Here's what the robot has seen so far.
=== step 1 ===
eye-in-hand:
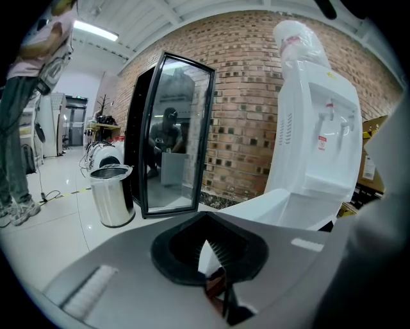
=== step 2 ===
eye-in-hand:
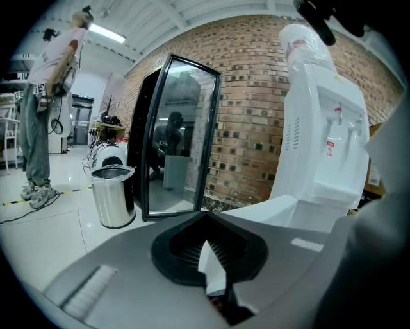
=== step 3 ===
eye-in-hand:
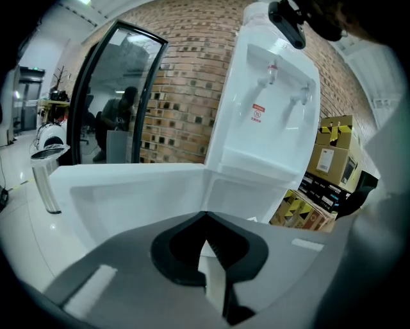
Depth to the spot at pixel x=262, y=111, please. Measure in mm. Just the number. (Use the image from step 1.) 550
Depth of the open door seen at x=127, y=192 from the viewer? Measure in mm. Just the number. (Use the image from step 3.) 123
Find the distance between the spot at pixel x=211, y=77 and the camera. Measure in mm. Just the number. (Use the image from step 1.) 512
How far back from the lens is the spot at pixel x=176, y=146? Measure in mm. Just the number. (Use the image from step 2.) 515
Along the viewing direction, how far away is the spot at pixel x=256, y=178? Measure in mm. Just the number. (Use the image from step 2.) 606
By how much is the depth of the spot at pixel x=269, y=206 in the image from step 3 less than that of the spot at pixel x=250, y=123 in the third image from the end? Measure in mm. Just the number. 315
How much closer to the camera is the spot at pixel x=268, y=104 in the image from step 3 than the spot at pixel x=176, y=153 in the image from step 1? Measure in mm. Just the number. 342
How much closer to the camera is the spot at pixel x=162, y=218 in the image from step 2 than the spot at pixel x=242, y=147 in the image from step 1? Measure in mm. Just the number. 115
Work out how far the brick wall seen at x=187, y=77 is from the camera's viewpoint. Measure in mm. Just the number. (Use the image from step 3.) 509
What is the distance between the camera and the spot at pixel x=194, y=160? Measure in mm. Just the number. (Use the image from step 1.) 606
